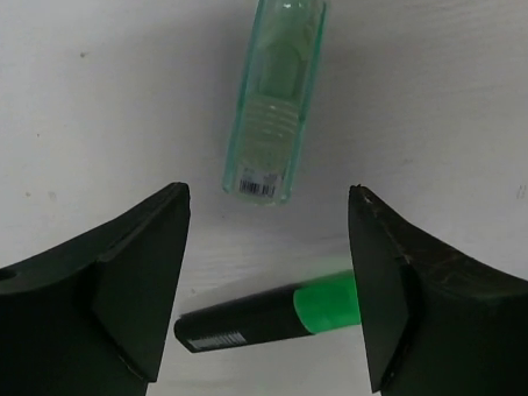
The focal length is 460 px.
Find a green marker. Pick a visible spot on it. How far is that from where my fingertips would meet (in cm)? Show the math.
Where the fingertips would meet: at (266, 194), depth ≈ 14.9 cm
Green marker: at (323, 304), depth ≈ 20.9 cm
Ahead = object depth - fingertip depth = 20.9 - 14.9 = 6.0 cm
Right of the fingertips ≈ 2.4 cm
Down from the fingertips ≈ 5.7 cm
Straight-line distance = sqrt(ahead^2 + right^2 + down^2) = sqrt(6.0^2 + 2.4^2 + 5.7^2) = 8.6 cm
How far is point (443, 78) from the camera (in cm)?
15.4
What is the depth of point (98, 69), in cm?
16.3
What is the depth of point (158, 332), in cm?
11.6
